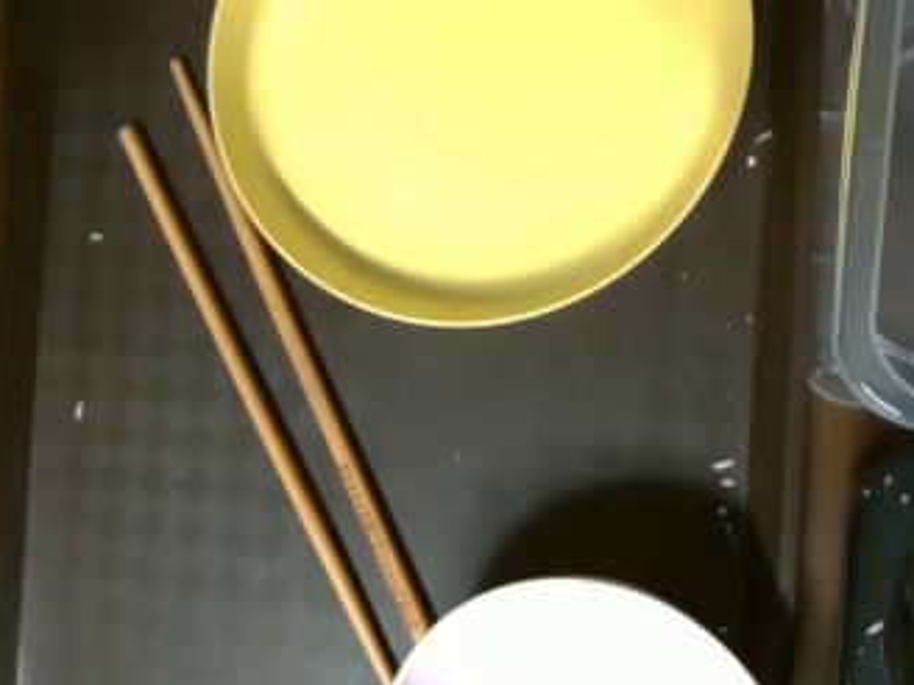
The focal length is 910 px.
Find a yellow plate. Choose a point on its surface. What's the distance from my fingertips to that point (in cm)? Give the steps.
Where the fingertips would meet: pixel (427, 628), depth ≈ 9.5 cm
Yellow plate: pixel (483, 37), depth ≈ 31.8 cm
Ahead = object depth - fingertip depth = 31.8 - 9.5 = 22.3 cm
Right of the fingertips ≈ 1.9 cm
Down from the fingertips ≈ -12.6 cm
Distance = sqrt(ahead^2 + right^2 + down^2) = sqrt(22.3^2 + 1.9^2 + (-12.6)^2) = 25.7 cm
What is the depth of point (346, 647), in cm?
32.2
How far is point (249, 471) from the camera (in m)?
0.334
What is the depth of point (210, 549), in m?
0.337
